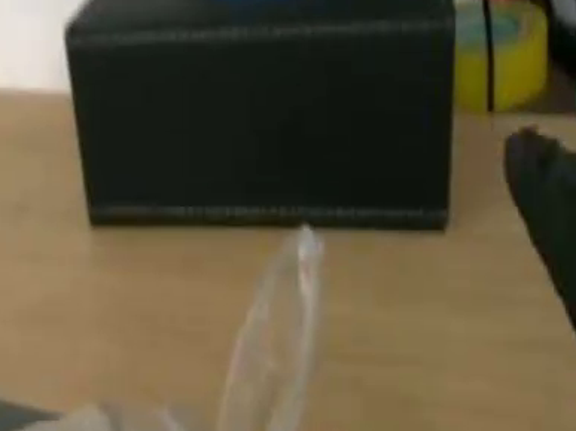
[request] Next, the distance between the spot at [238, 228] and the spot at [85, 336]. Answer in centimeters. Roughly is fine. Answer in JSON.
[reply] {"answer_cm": 10}
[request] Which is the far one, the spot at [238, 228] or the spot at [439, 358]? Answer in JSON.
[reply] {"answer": "spot at [238, 228]"}
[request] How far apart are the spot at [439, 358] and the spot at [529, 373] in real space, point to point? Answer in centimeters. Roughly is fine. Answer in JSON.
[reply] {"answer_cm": 4}
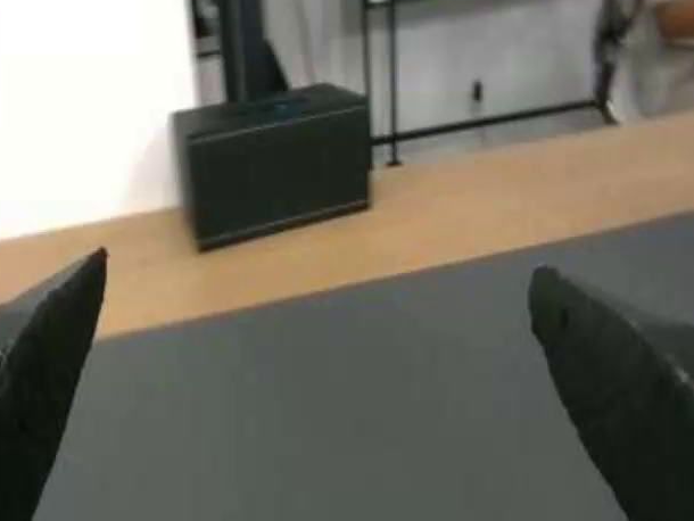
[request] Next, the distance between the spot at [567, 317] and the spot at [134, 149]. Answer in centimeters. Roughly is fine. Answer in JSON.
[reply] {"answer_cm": 64}
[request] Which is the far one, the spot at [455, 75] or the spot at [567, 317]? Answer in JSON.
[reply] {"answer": "spot at [455, 75]"}
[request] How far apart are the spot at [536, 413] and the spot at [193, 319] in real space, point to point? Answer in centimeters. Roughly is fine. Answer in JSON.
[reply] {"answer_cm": 26}
